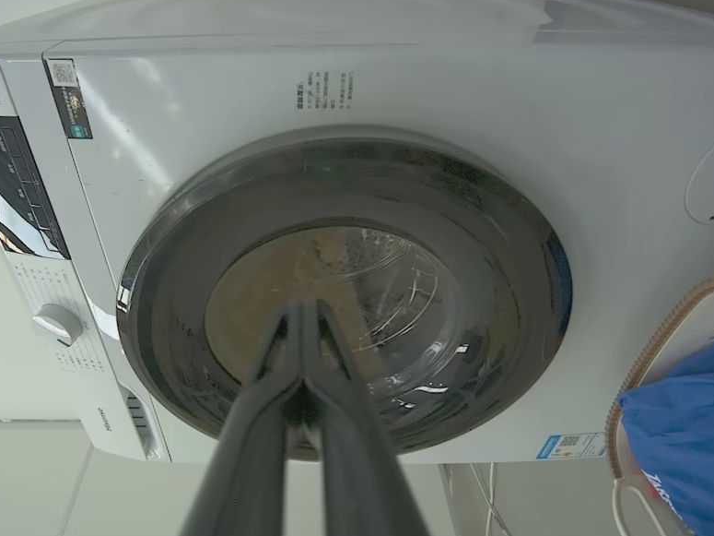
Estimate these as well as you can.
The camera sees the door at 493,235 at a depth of 17.2 inches.
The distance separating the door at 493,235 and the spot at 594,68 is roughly 6.1 inches.
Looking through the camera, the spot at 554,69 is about 15.5 inches away.
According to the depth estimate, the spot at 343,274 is 21.3 inches from the camera.
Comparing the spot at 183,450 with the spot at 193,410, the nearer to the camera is the spot at 193,410.
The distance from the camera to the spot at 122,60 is 13.4 inches.
